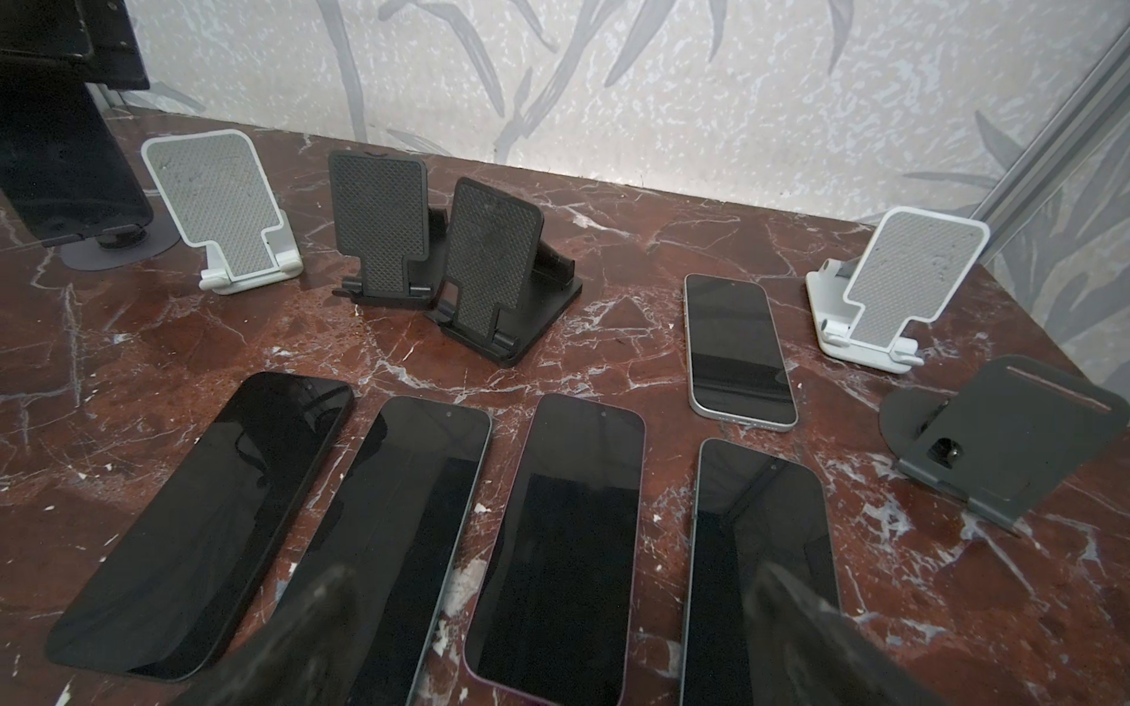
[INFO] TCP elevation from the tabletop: 11.5 cm
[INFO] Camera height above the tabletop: 21.8 cm
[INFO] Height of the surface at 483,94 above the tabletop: 5.8 cm
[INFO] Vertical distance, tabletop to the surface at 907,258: 7.4 cm
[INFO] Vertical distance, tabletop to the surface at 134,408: 0.0 cm
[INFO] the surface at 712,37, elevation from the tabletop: 14.0 cm
